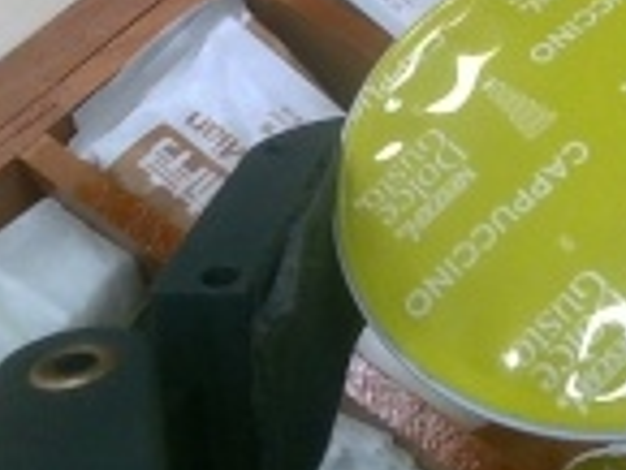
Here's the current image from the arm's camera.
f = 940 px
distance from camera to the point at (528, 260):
8.4cm
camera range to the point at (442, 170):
9.0cm
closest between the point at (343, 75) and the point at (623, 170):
the point at (623, 170)
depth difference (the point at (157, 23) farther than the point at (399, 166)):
12.4cm
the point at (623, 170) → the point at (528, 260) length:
1.2cm
